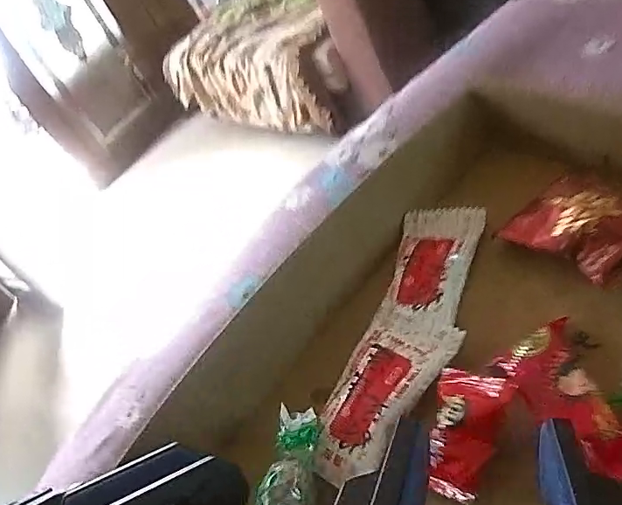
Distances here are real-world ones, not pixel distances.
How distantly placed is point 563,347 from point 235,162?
2064 mm

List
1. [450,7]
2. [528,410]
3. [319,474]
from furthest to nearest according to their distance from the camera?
[450,7]
[319,474]
[528,410]

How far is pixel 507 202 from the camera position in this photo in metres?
0.229

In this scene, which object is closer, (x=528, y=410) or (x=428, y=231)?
(x=528, y=410)

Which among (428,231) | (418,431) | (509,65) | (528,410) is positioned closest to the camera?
(418,431)

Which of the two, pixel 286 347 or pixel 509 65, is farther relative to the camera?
pixel 509 65

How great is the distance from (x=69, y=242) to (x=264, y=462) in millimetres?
2791

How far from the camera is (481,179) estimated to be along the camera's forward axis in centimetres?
24.7

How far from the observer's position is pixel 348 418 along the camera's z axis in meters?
0.186

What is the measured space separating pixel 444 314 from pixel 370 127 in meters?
0.157

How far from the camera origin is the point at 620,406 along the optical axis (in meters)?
0.145

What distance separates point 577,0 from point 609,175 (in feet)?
0.647

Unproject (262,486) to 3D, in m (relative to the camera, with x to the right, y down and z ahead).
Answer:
(-0.022, 0.083, 0.183)

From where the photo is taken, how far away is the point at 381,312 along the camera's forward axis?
21.2 cm

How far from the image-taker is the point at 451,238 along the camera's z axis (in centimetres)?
22.4

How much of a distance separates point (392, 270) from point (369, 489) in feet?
0.513

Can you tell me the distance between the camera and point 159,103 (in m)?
2.916

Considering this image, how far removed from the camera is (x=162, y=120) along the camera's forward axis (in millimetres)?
2960

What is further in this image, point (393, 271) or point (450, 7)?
point (450, 7)

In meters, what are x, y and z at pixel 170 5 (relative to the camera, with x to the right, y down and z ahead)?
(-0.886, -1.376, 2.794)

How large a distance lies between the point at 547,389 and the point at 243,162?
6.644ft

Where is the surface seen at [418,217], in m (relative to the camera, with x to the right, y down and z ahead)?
(0.049, -0.016, 0.243)

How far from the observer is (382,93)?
1.426 metres
